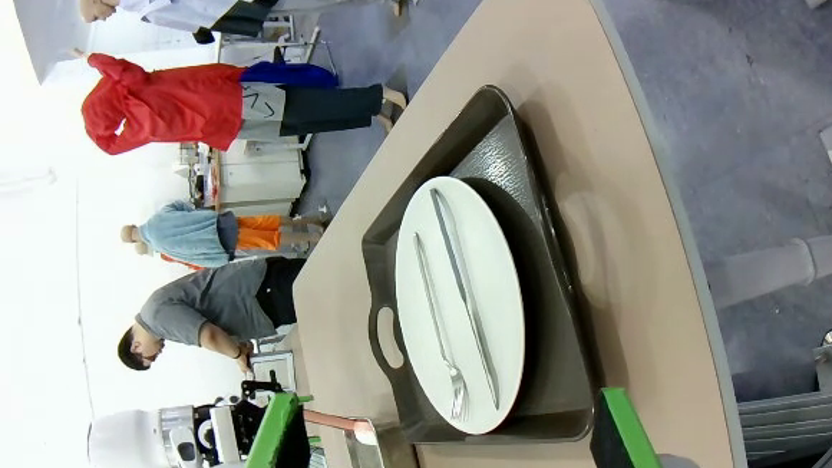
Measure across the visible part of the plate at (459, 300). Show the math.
True size ≈ 25.7 cm
Edges: (440, 176), (480, 434)
Apparent size = sqrt((480 - 440)^2 + (434 - 176)^2) = 261 px
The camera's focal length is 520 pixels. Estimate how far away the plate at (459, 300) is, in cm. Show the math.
Depth = focal length * true size / apparent size = 520 * 25.7 / 261 = 51.2 cm
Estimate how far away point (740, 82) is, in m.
1.034
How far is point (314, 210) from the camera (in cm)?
431.1
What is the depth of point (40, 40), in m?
3.176
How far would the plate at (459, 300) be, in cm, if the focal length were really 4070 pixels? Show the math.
Depth = focal length * true size / apparent size = 4070 * 25.7 / 261 = 400.8 cm
